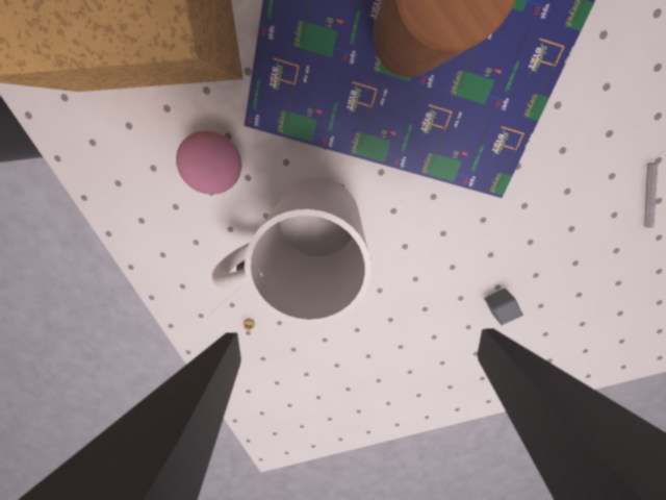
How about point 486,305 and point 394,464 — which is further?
point 394,464

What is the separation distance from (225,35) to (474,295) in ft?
0.88

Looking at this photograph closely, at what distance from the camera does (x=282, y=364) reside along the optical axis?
314mm

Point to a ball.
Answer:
(208, 163)

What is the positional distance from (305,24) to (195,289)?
0.728ft

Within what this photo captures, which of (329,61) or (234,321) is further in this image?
(234,321)

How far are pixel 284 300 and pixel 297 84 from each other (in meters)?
0.14

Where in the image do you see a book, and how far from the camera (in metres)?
[415, 117], 0.219 metres

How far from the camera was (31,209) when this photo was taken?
121.4 cm

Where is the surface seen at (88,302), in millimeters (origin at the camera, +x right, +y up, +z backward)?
(-1043, -225, -1364)

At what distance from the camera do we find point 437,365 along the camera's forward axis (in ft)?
1.02

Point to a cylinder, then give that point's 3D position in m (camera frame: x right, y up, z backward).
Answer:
[432,31], at (0.040, 0.087, -0.128)

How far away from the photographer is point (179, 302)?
11.42 inches

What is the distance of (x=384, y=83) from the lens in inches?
8.34

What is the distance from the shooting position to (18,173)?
116.3 cm

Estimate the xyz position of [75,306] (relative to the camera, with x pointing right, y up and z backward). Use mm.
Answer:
(-1107, -244, -1373)

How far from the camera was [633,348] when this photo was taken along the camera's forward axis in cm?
30.1

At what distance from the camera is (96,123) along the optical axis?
23.4 cm

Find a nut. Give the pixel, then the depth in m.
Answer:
(249,326), 0.296 m

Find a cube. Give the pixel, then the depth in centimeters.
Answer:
(504,306), 26.3 centimeters

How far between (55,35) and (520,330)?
14.86 inches

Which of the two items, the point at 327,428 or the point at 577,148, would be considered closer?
the point at 577,148
